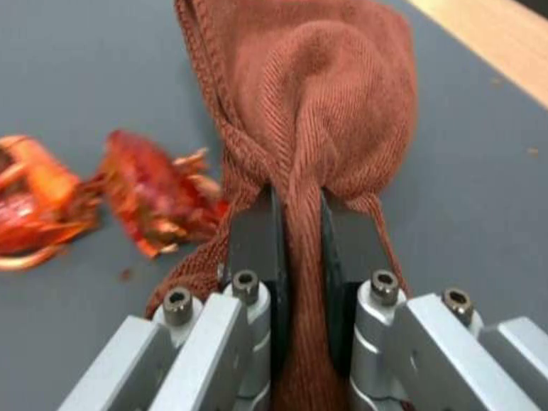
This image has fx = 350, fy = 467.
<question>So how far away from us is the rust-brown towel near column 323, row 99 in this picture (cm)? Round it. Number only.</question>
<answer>13</answer>
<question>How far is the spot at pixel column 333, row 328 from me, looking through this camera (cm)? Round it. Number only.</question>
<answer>10</answer>
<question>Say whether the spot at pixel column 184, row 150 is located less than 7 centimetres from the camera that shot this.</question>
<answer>No</answer>
